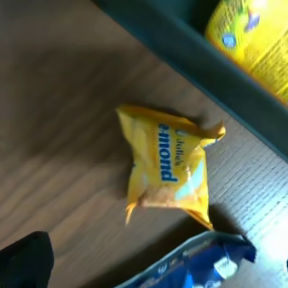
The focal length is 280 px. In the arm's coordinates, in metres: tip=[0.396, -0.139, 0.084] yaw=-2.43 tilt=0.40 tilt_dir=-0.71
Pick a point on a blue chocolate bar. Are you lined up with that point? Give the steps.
Blue chocolate bar: at (186, 268)
Spot straight below the gripper: (173, 204)
Error right in the picture ≈ 0.008 m
Error up in the picture ≈ -0.043 m
Picture right, in the arm's axes = (cos(yaw), sin(yaw)) = (cos(-2.43), sin(-2.43)) = (-0.757, -0.653)
Picture up, in the arm's axes = (-sin(yaw), cos(yaw)) = (0.653, -0.757)
Move = error right * picture right + error up * picture up = 0.008 * (-0.757, -0.653) + (-0.043) * (0.653, -0.757) = (-0.034, 0.027) m
Goal = tip + move = (0.396, -0.139) + (-0.034, 0.027) = (0.362, -0.112) m
Length of the move = sqrt((-0.034)^2 + 0.027^2) = 0.043 m
Lined up (within 0.02 m)? 0.043 >= 0.02, so no
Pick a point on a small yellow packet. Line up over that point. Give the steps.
Small yellow packet: at (166, 166)
Spot straight below the gripper: (173, 204)
Error right in the picture ≈ -0.004 m
Error up in the picture ≈ 0.022 m
Picture right, in the arm's axes = (cos(yaw), sin(yaw)) = (cos(-2.43), sin(-2.43)) = (-0.757, -0.653)
Picture up, in the arm's axes = (-sin(yaw), cos(yaw)) = (0.653, -0.757)
Move = error right * picture right + error up * picture up = -0.004 * (-0.757, -0.653) + 0.022 * (0.653, -0.757) = (0.017, -0.014) m
Goal = tip + move = (0.396, -0.139) + (0.017, -0.014) = (0.413, -0.153) m
Length of the move = sqrt(0.017^2 + (-0.014)^2) = 0.022 m
Lined up before moving (within 0.02 m)? 0.022 >= 0.02, so no
